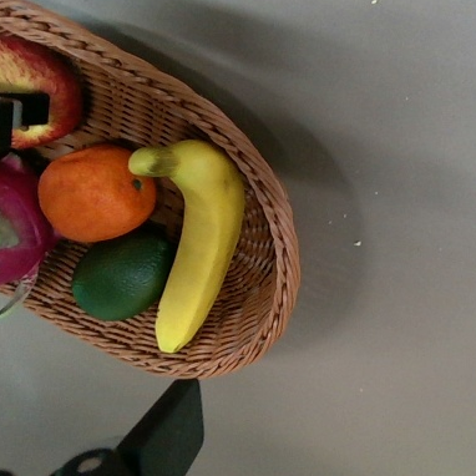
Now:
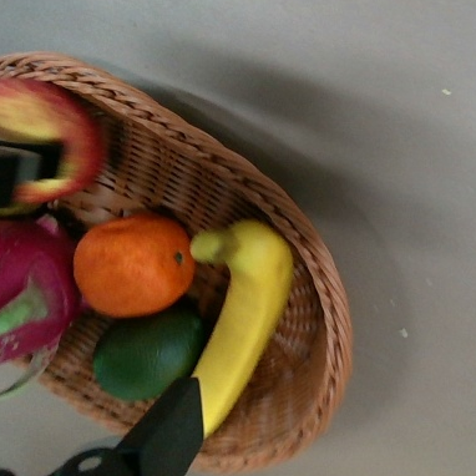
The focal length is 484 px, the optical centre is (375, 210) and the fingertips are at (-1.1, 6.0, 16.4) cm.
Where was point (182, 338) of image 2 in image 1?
[149, 259]
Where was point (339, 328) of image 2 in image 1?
[284, 237]
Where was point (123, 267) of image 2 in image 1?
[82, 194]
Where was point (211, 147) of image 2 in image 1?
[145, 71]
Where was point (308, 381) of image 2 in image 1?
[269, 292]
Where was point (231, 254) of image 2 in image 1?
[171, 169]
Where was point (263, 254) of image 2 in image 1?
[205, 169]
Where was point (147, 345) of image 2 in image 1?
[117, 267]
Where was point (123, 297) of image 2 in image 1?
[87, 222]
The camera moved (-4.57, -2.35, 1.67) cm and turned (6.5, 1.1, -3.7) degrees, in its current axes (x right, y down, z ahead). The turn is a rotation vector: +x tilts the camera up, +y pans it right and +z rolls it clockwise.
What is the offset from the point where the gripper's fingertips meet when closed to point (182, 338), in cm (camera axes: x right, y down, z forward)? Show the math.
In image 1: (149, 259)
Lens distortion: small
Corrected for the turn = (149, 259) rotated by (-6.5, -1.1, 3.7) degrees = (129, 301)
Parallax in x = 129 - 182 = -53 px
Pixels from centre = 129 - 375 = -246 px
Depth = (focal length * move right - pixels from centre * move ahead) / parallax = (484 * (-4.57) - (-246) * 1.67) / (-53) = (-2211.88 - (-410.82)) / (-53) = -1801.06 / (-53) = 34.0 cm
Right of the camera ~ -13.7 cm
Down from the camera ~ 9.1 cm
From the fingertips = (right, down, depth) - fingertips = (-13.7, 9.1, 34.0) - (-1.1, 6.0, 16.4) = (-12.6, 3.1, 17.6) cm
If I closed now, would that point be between the fingertips? no
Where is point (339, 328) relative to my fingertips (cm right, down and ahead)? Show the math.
In image 1: (284, 237)
Lens distortion: small
Corrected for the turn = (284, 237) rotated by (-6.5, -1.1, 3.7) degrees = (270, 286)
Parallax in x = 270 - 339 = -69 px
Pixels from centre = 270 - 375 = -105 px
Depth = (focal length * move right - pixels from centre * move ahead) / parallax = (484 * (-4.57) - (-105) * 1.67) / (-69) = (-2211.88 - (-175.35)) / (-69) = -2036.53 / (-69) = 29.5 cm
Right of the camera = (x - centre x) * depth / focal length = (339 - 375) * 29.5 / 484 = -2.2 cm
Down from the camera = (y - centre y) * depth / focal length = (328 - 210) * 29.5 / 484 = 7.2 cm
From the fingertips = (right, down, depth) - fingertips = (-2.2, 7.2, 29.5) - (-1.1, 6.0, 16.4) = (-1.1, 1.2, 13.1) cm
If I closed now, would that point be between the fingertips? no
